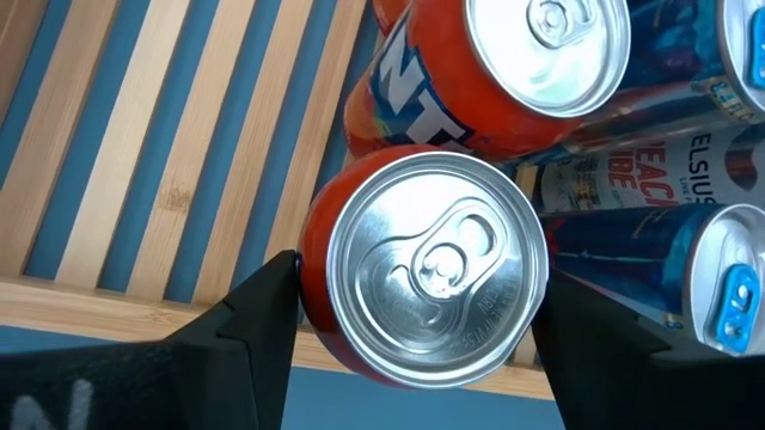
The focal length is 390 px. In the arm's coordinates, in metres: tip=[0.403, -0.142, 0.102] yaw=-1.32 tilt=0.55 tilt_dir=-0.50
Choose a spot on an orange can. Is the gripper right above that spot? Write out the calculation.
Orange can: at (426, 269)
Spot straight below the gripper: (427, 280)
Gap right in the picture ~ -0.011 m
Gap up in the picture ~ 0.006 m
Picture right, in the arm's axes = (cos(yaw), sin(yaw)) = (cos(-1.32), sin(-1.32)) = (0.248, -0.969)
Picture up, in the arm's axes = (-sin(yaw), cos(yaw)) = (0.969, 0.248)
Move = gap right * picture right + gap up * picture up = -0.011 * (0.248, -0.969) + 0.006 * (0.969, 0.248) = (0.003, 0.012) m
Target = tip + move = (0.403, -0.142) + (0.003, 0.012) = (0.406, -0.130) m
Distance to move = sqrt(0.003**2 + 0.012**2) = 0.012 m
Lined up (within 0.02 m)? 0.012 < 0.02, so yes
